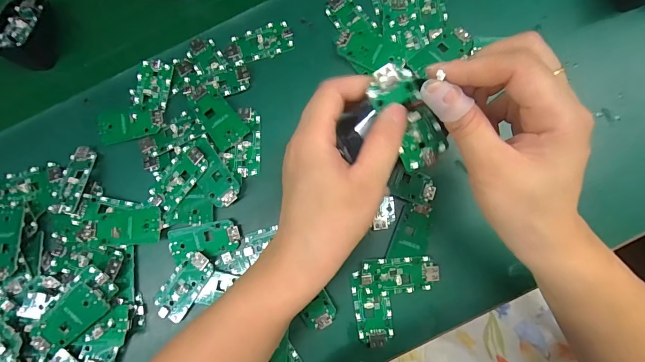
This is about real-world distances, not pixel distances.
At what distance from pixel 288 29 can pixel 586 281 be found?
0.984 ft

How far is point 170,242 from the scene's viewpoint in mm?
296

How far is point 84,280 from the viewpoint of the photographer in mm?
277

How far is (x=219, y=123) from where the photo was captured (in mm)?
301

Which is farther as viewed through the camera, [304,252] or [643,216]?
[643,216]

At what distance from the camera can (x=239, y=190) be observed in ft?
0.966

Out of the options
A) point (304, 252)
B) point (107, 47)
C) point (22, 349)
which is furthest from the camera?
point (107, 47)

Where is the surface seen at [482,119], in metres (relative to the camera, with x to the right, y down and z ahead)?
(0.085, -0.033, 0.177)

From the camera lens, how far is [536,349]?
0.349 meters

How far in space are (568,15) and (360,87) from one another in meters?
0.242

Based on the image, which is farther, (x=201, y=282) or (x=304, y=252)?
(x=201, y=282)

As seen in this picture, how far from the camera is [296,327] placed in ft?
0.933

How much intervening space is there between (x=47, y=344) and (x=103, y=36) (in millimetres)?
293

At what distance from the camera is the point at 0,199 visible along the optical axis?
0.306 m

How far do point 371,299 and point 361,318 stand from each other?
0.018m

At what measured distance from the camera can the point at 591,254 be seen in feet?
0.597

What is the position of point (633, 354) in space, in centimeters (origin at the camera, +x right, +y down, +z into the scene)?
(18.2, 10.2, 19.5)

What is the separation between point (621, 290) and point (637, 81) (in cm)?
21.5

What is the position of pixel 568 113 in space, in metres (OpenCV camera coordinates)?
(0.116, -0.032, 0.157)

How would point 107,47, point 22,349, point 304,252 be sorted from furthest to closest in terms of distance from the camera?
point 107,47 > point 22,349 > point 304,252

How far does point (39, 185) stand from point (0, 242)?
5.7cm

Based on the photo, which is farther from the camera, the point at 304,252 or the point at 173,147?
the point at 173,147

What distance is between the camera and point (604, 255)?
0.185 meters
